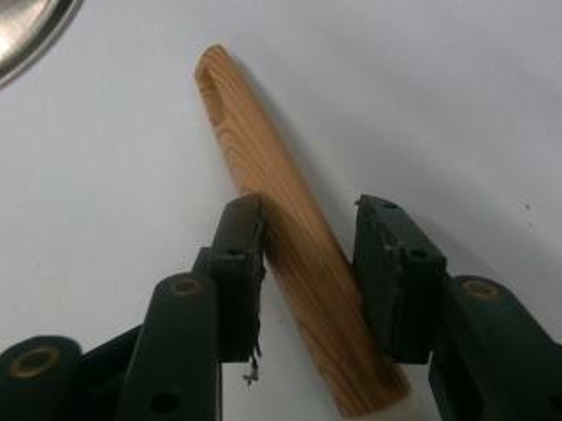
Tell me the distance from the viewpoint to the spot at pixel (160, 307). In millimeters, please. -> 64 millimeters
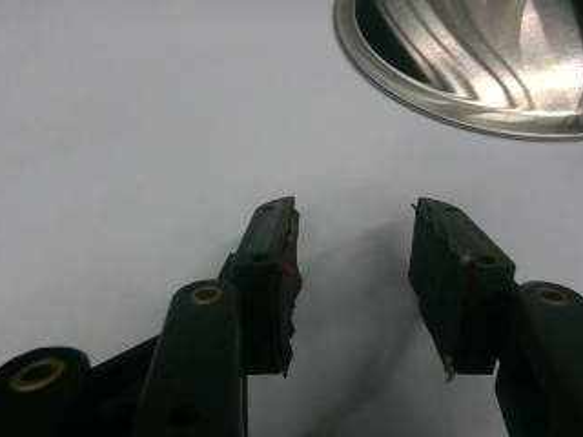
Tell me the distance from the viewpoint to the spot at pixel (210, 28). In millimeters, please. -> 178 millimeters
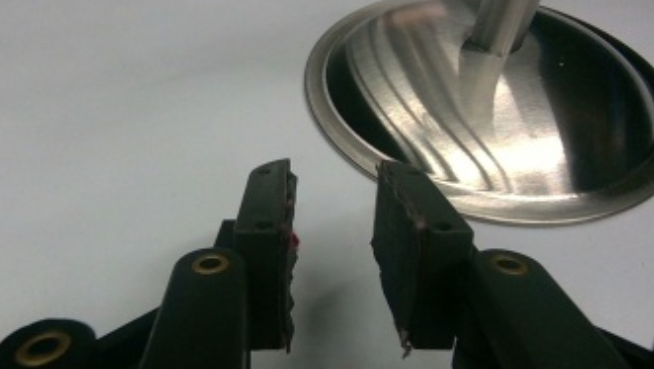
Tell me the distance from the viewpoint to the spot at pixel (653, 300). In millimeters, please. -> 127 millimeters
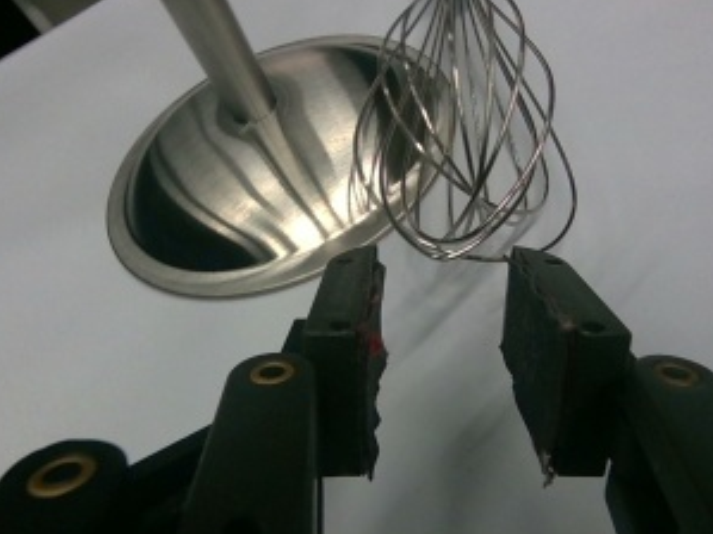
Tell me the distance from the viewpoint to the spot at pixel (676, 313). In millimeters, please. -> 127 millimeters
